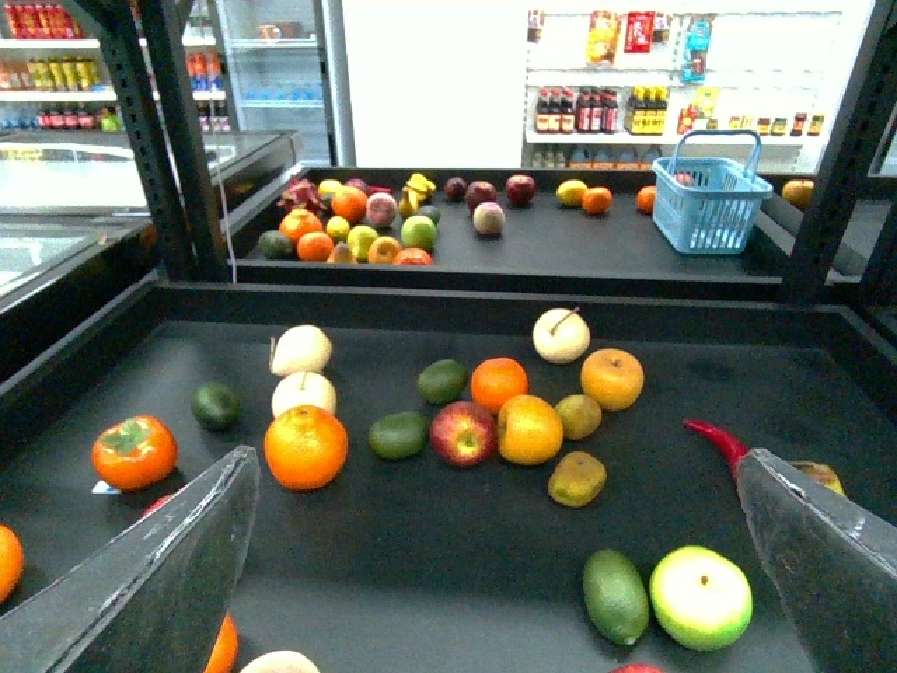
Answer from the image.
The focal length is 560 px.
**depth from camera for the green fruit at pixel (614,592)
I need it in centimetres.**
49.7cm.

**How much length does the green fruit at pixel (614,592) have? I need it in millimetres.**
79mm.

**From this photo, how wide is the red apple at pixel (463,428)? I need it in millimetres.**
79mm.

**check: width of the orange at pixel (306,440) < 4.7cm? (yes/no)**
No.

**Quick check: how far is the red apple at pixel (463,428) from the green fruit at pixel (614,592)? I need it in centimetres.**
24.4cm.

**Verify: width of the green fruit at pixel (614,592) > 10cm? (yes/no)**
No.

